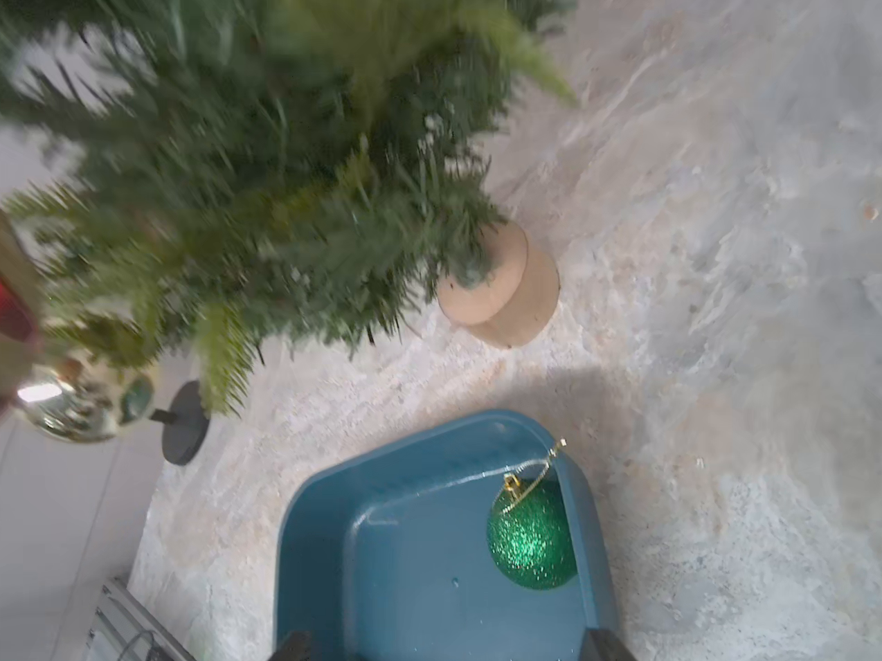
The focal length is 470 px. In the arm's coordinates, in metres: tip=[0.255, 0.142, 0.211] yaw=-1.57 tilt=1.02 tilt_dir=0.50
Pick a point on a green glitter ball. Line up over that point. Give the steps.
Green glitter ball: at (532, 553)
Where the gripper would land: (687, 613)
Offset right in the image ≈ -0.064 m
Offset up in the image ≈ 0.027 m
Image right, in the arm's axes = (cos(yaw), sin(yaw)) = (cos(-1.57), sin(-1.57)) = (0.001, -1.000)
Image up, in the arm's axes = (-sin(yaw), cos(yaw)) = (1.000, 0.001)
Move = offset right × image right + offset up × image up = -0.064 × (0.001, -1.000) + 0.027 × (1.000, 0.001) = (0.027, 0.064) m
Target = tip + move = (0.255, 0.142) + (0.027, 0.064) = (0.282, 0.206) m
Distance to move = √(0.027² + 0.064²) = 0.069 m
Lined up to begin with (within 0.02 m)? 0.069 ≥ 0.02, so no
